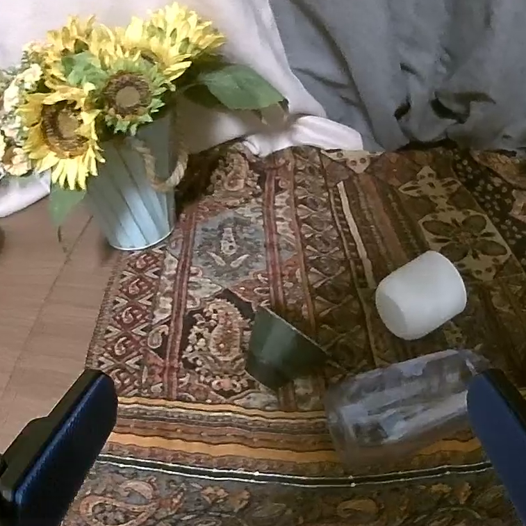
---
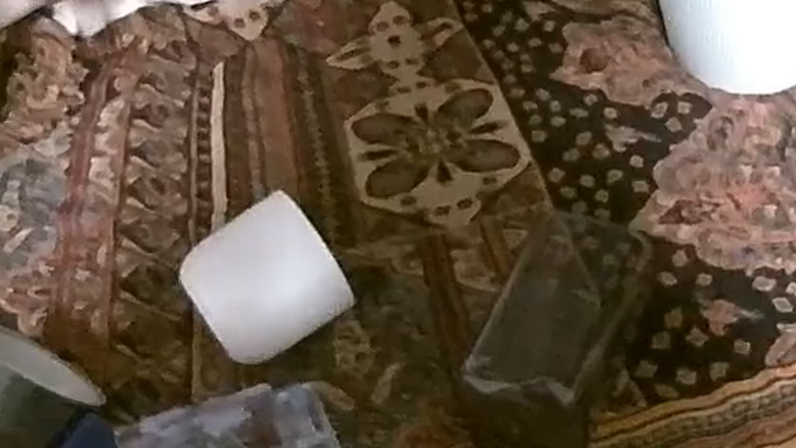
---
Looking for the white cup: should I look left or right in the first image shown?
right
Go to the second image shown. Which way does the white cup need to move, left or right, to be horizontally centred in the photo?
right
